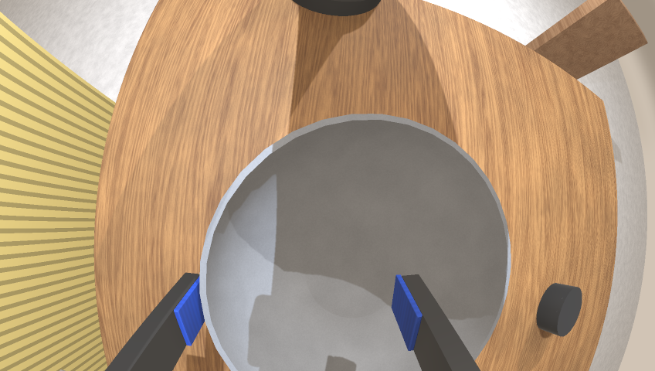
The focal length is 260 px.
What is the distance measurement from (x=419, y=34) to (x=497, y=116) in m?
0.096

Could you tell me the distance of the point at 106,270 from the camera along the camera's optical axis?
5.11 inches

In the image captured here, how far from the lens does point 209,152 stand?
15.0 centimetres

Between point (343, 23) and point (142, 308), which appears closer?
point (142, 308)

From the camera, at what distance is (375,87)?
0.560ft

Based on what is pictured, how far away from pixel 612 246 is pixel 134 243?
54.9 cm

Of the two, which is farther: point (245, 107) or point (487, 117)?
point (487, 117)

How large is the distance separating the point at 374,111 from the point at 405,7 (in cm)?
11.6

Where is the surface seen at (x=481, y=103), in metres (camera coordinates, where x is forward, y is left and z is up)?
(0.184, -0.129, 0.068)

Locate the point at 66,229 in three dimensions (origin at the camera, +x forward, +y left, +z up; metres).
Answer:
(0.328, 0.525, -0.089)

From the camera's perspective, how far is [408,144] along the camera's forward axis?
130 millimetres

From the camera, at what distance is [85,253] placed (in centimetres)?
38.6

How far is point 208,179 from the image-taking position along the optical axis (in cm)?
14.8

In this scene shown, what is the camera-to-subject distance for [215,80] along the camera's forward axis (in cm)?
15.6

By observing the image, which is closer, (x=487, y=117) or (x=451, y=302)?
(x=451, y=302)

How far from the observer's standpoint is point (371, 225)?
6.11 inches

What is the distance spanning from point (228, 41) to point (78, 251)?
0.561 m
